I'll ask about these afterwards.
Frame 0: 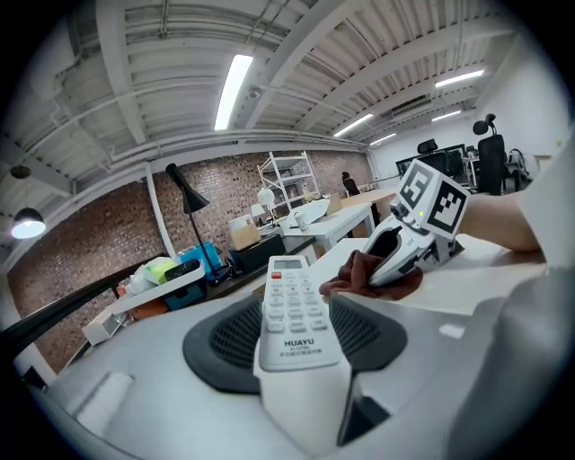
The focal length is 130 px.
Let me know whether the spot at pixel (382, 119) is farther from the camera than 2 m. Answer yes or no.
Yes
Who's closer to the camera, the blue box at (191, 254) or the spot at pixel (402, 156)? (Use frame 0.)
The blue box at (191, 254)
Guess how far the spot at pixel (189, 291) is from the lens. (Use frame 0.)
~0.37 m
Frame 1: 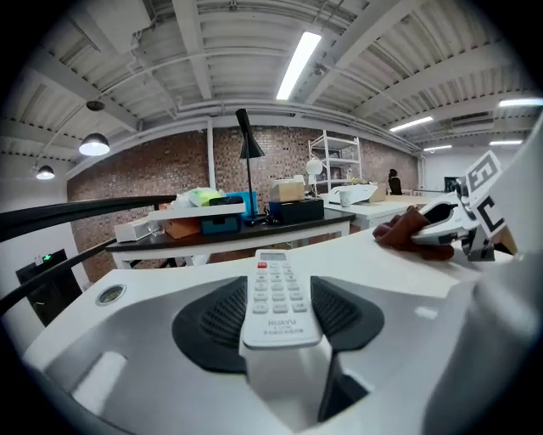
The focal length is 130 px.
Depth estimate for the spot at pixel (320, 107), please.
~2.08 m
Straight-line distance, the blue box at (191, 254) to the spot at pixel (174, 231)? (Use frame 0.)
~1.95 m
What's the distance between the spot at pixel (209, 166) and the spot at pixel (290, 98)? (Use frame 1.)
~2.22 m
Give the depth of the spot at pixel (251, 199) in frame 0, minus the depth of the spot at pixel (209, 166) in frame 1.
0.55 m
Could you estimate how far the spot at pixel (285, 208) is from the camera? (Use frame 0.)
~3.11 m
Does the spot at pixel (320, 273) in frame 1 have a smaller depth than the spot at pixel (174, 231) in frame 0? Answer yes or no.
Yes
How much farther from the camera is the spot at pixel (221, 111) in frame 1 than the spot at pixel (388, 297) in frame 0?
1.77 m
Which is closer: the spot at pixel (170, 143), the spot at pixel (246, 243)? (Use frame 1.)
The spot at pixel (246, 243)
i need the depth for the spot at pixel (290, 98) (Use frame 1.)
~2.18 m
